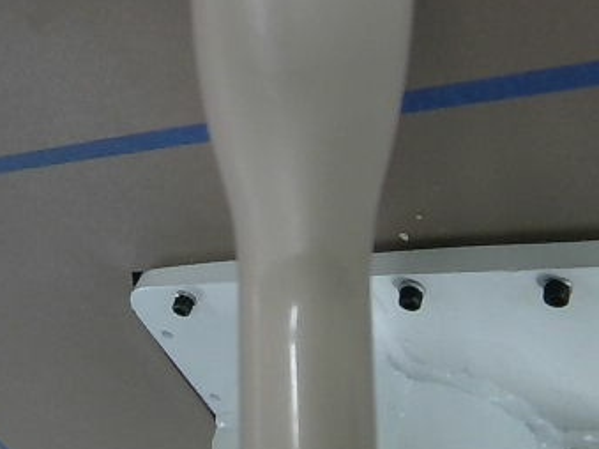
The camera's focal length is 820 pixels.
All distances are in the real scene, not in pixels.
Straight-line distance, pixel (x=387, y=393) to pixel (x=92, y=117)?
18.9 cm

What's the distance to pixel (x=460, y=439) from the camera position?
39.1 cm

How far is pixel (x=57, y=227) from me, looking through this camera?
43.1 cm

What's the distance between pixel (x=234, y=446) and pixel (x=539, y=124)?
27.8 cm

